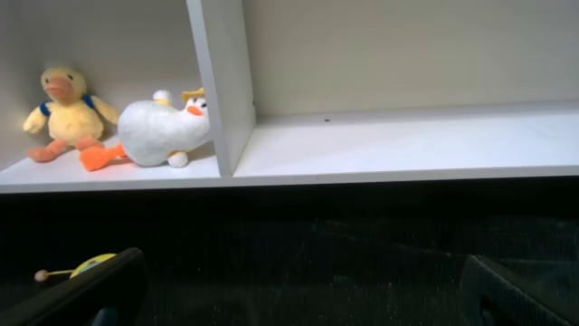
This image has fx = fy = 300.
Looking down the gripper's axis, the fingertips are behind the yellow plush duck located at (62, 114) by 31.1 centimetres.
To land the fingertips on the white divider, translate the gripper 7.0 centimetres left, 0.4 centimetres up and 22.3 centimetres forward.
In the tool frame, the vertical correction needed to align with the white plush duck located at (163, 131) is 4.9 centimetres down.
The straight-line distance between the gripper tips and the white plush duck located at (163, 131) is 27.8 centimetres.
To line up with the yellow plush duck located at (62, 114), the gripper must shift left.
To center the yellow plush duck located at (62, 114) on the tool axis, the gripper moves 31.6 centimetres left and 5.6 centimetres down.
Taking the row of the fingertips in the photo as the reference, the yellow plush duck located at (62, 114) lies above it.
